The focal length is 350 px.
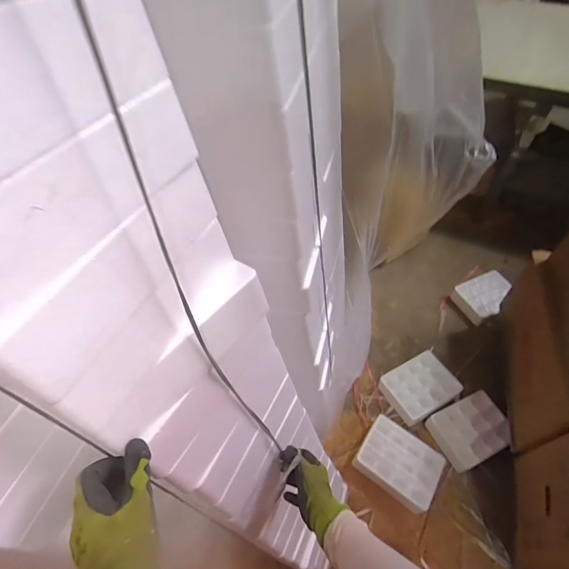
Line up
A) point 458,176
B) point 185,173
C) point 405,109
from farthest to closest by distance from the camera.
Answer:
point 458,176, point 405,109, point 185,173

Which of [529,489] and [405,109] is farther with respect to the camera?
[529,489]

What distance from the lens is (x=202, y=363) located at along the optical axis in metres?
0.406

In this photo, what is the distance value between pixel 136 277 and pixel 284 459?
483 millimetres

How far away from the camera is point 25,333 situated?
8.97 inches

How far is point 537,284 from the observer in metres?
1.100

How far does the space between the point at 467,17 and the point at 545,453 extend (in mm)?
1035

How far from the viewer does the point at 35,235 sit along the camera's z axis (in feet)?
0.727

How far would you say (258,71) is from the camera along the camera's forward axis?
32.2 cm

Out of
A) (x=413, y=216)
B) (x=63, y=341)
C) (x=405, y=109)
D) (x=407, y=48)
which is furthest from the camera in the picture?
(x=413, y=216)

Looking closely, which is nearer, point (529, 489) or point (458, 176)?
point (458, 176)

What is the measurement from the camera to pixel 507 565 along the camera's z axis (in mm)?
1009

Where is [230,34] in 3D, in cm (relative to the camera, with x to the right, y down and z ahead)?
(-4.7, -21.7, 30.5)

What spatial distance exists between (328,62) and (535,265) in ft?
3.147

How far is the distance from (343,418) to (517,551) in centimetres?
59.9

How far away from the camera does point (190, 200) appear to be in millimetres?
346

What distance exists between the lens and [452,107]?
615 mm

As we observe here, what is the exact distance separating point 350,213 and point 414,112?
322mm

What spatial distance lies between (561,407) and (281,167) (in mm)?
981

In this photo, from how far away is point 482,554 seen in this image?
1.014m

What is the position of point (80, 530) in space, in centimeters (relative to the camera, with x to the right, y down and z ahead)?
(-18.6, 22.5, 32.1)

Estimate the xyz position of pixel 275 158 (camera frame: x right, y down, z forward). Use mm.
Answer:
(-10, -140, 390)

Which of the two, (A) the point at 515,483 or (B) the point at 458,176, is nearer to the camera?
(B) the point at 458,176
